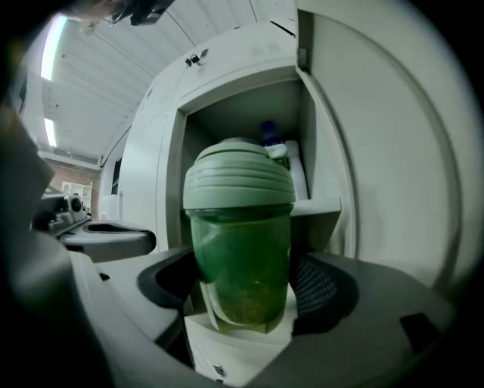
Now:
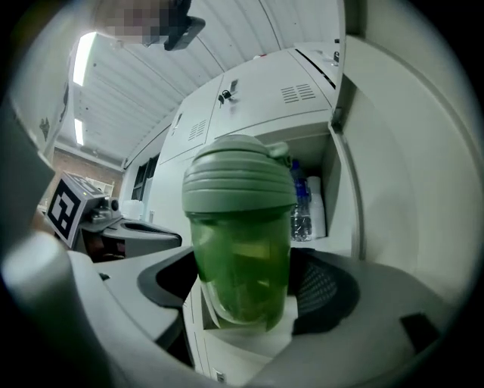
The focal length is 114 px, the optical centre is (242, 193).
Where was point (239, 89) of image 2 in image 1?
[208, 55]
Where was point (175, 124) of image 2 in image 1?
[145, 100]
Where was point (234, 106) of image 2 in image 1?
[202, 68]
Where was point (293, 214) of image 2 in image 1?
hidden
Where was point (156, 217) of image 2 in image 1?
[124, 194]
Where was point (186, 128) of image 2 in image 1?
[154, 99]
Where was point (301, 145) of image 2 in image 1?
[273, 101]
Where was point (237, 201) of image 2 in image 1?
moved
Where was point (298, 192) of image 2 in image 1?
hidden
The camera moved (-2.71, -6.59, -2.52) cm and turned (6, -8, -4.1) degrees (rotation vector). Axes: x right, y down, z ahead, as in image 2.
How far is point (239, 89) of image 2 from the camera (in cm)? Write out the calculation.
In image 1: (208, 55)
Lens distortion: too large to triangulate
Depth ~ 27.2 cm
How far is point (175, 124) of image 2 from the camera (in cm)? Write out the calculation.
In image 1: (145, 100)
Lens distortion: too large to triangulate
Depth ~ 41.7 cm
